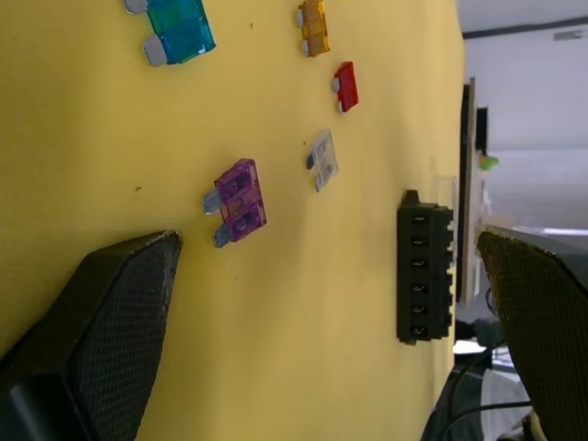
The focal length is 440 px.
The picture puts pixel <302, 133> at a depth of 15.2 cm.
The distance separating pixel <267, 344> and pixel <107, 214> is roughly 7.0 cm.
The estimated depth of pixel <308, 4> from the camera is 14.5 cm.
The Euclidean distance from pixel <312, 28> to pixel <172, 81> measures 7.5 cm.
